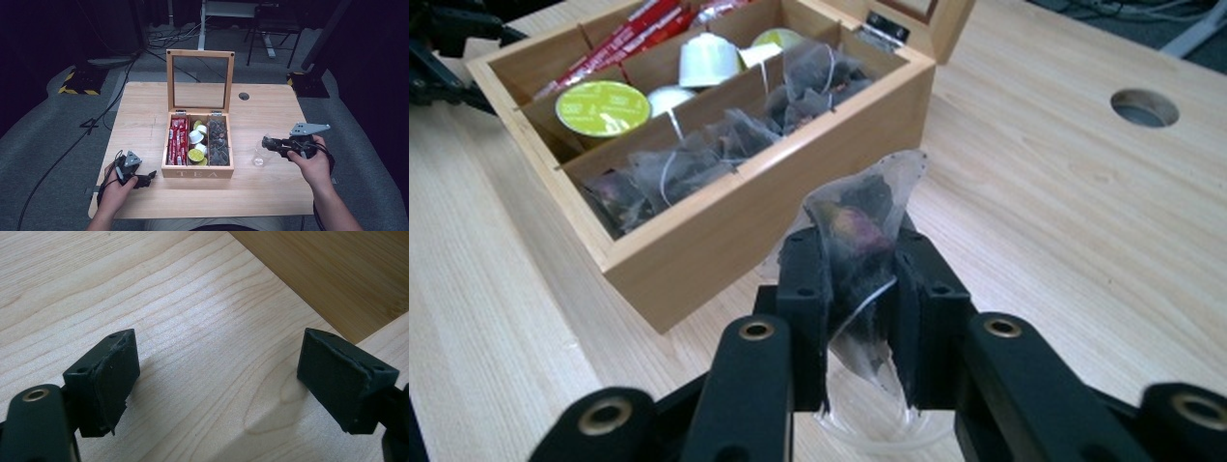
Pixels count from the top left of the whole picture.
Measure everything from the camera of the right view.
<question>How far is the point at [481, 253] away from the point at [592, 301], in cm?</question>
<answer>My estimate is 9.9 cm.</answer>
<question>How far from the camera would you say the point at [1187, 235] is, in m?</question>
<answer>Close to 0.269 m.</answer>
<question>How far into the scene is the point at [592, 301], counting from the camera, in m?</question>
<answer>About 0.260 m from the camera.</answer>
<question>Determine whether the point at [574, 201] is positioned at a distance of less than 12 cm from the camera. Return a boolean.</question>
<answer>False</answer>
